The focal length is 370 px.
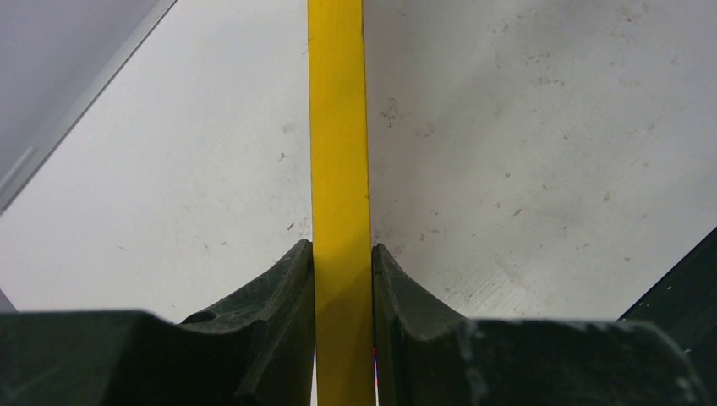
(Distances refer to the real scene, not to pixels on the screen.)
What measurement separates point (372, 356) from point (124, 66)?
0.603 metres

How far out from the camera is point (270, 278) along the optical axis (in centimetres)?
10.1

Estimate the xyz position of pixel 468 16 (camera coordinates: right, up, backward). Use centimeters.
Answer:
(13.8, 23.5, -44.7)

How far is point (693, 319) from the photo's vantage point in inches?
15.17

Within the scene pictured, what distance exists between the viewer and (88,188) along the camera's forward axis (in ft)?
1.765

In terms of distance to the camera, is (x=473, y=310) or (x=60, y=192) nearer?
(x=473, y=310)

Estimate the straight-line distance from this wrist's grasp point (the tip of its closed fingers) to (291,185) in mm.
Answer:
342

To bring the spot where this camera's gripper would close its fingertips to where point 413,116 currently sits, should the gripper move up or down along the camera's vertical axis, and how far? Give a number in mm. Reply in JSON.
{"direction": "up", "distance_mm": 130}

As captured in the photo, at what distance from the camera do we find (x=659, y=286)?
39.4 cm

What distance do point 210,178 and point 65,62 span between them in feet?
0.890

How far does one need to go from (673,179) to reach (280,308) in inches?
19.07

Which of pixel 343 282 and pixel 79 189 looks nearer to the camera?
pixel 343 282

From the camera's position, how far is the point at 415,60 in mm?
456

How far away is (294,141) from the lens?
481 mm

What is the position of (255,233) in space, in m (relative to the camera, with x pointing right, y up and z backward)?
(-0.133, -0.033, -0.485)

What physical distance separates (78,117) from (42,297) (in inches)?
10.89

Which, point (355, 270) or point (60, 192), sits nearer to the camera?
point (355, 270)

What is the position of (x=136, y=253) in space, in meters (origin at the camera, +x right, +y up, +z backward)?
(-0.314, -0.065, -0.517)

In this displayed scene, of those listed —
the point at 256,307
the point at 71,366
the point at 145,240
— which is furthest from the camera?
the point at 145,240

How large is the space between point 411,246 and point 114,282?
426 millimetres

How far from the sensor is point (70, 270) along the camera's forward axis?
1.761 ft

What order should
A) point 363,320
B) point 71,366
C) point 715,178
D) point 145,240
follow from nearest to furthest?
point 71,366
point 363,320
point 715,178
point 145,240

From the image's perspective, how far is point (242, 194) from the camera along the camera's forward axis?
49.1 centimetres

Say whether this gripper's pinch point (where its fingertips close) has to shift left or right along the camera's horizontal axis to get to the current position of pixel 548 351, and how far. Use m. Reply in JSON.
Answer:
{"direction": "right", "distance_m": 0.022}

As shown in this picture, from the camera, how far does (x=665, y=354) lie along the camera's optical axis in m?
0.031

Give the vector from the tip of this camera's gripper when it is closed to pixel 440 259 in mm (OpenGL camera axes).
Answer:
(106, -45, -290)

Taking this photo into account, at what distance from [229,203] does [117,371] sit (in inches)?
19.13
